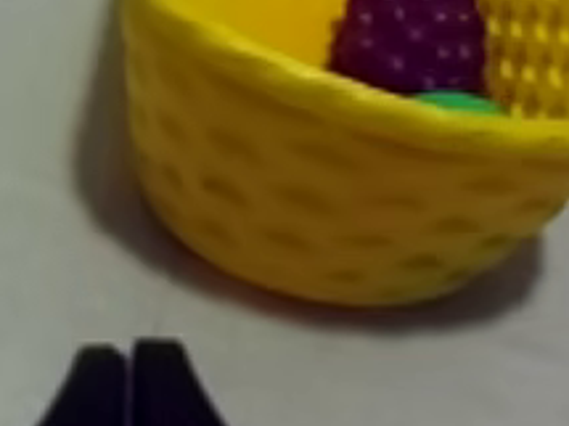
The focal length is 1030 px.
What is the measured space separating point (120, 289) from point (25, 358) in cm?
4.1

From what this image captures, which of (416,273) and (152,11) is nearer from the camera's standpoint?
(152,11)

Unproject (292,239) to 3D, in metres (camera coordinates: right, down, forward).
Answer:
(0.002, 0.008, 0.306)

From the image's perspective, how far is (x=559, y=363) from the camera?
1.169 ft

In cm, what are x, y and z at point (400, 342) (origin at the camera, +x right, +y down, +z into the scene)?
(3.9, 4.3, 34.2)

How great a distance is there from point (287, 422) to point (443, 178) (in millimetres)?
90

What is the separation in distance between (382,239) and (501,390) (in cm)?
8.0

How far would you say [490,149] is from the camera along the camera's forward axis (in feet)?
0.888

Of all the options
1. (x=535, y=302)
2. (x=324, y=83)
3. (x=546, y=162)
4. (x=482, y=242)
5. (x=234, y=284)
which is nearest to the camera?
(x=324, y=83)

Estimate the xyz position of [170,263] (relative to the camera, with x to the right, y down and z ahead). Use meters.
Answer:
(-0.037, 0.017, 0.337)

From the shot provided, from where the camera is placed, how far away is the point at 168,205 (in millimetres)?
322

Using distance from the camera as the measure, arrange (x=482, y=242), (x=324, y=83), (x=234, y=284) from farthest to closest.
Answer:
(x=234, y=284)
(x=482, y=242)
(x=324, y=83)

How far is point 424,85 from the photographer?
1.249 feet

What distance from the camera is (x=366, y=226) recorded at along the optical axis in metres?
0.296

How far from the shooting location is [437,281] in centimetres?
33.0

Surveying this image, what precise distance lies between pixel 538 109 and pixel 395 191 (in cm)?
12.5

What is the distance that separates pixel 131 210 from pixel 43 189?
30 mm

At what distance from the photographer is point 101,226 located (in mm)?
338

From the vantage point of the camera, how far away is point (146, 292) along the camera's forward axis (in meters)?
0.326

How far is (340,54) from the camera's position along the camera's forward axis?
400 millimetres

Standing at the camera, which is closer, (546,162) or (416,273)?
(546,162)

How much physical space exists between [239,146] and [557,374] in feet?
0.497
